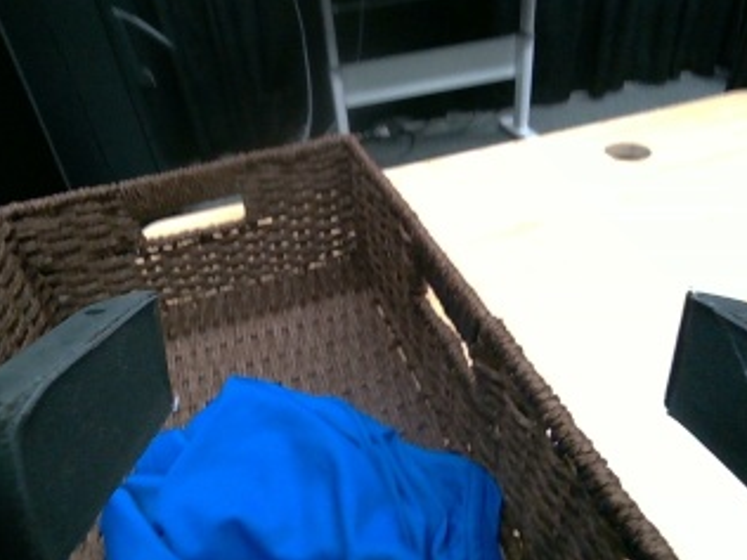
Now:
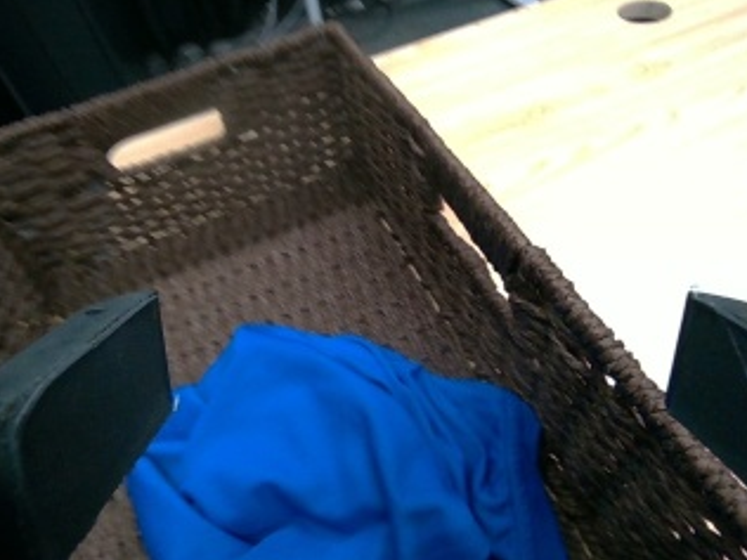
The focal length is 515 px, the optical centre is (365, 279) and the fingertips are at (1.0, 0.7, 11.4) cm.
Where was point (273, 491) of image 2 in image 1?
[239, 529]
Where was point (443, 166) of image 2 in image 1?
[424, 250]
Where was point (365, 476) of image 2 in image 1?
[327, 523]
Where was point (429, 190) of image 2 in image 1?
[414, 273]
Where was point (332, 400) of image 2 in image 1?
[306, 449]
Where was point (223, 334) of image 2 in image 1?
[216, 392]
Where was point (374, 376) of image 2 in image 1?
[348, 432]
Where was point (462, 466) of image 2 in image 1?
[423, 528]
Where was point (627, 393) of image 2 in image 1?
[560, 440]
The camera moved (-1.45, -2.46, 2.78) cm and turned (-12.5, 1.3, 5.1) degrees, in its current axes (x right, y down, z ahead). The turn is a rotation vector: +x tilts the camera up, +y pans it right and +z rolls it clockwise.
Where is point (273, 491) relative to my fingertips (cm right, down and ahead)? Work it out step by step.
In image 1: (239, 529)
Lens distortion: small
Without the rotation = (239, 529) rotated by (12.5, -1.3, -5.1) degrees = (253, 412)
Disparity in y = 412 − 491 = -79 px
Pixels from centre = 412 − 279 = 133 px
Depth = (focal length × move down − pixels from centre × move ahead) ÷ disparity = (515 × (-2.46) − 133 × 2.78) ÷ (-79) = (-1266.9 − 369.74) ÷ (-79) = -1636.64 ÷ (-79) = 20.7 cm
Right of the camera = (x − centre x) × depth ÷ focal length = (273 − 365) × 20.7 ÷ 515 = -3.7 cm
Down from the camera = (y − centre y) × depth ÷ focal length = (491 − 279) × 20.7 ÷ 515 = 8.5 cm
Offset = (right, down, depth) − fingertips = (-3.7, 8.5, 20.7) − (1.0, 0.7, 11.4) = (-4.7, 7.8, 9.3) cm
Between the fingers? no
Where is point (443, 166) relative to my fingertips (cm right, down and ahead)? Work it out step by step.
In image 1: (424, 250)
Lens distortion: small
Without the rotation = (424, 250) rotated by (12.5, -1.3, -5.1) degrees = (406, 129)
Disparity in x = 406 − 443 = -37 px
Pixels from centre = 406 − 365 = 41 px
Depth = (focal length × move right − pixels from centre × move ahead) ÷ disparity = (515 × (-1.45) − 41 × 2.78) ÷ (-37) = (-746.75 − 113.98) ÷ (-37) = -860.73 ÷ (-37) = 23.3 cm
Right of the camera = (x − centre x) × depth ÷ focal length = (443 − 365) × 23.3 ÷ 515 = 3.5 cm
Down from the camera = (y − centre y) × depth ÷ focal length = (166 − 279) × 23.3 ÷ 515 = -5.1 cm
Offset = (right, down, depth) − fingertips = (3.5, -5.1, 23.3) − (1.0, 0.7, 11.4) = (2.5, -5.8, 11.9) cm
Between the fingers? no
